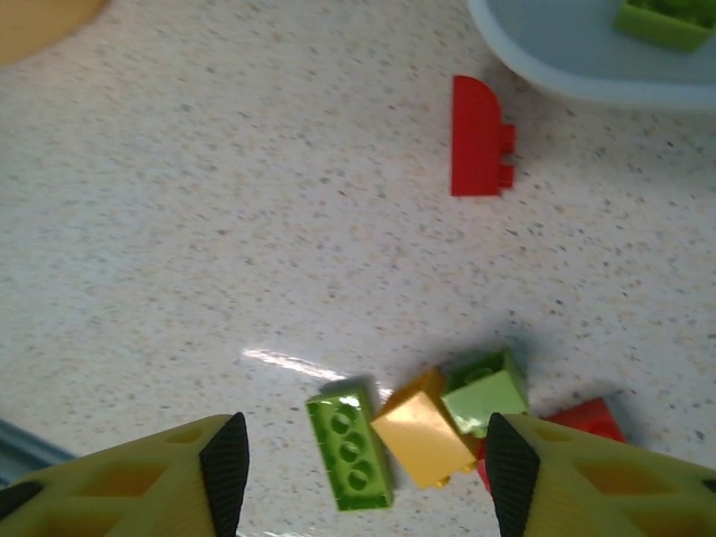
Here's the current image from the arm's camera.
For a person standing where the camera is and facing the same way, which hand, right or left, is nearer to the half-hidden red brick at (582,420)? Right.
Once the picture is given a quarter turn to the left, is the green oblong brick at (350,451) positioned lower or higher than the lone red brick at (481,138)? Lower.
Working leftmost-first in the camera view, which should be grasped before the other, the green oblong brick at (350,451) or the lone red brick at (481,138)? The green oblong brick.
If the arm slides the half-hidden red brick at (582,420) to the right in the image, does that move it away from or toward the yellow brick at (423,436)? Away from.
